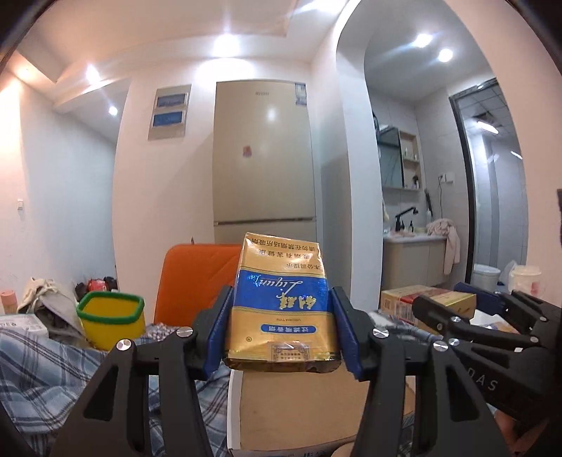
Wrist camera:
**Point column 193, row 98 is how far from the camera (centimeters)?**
142cm

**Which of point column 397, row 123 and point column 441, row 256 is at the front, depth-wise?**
point column 441, row 256

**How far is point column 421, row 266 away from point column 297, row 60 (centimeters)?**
211cm

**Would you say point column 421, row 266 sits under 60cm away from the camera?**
no

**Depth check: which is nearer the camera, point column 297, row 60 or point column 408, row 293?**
point column 408, row 293

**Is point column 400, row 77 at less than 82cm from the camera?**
no

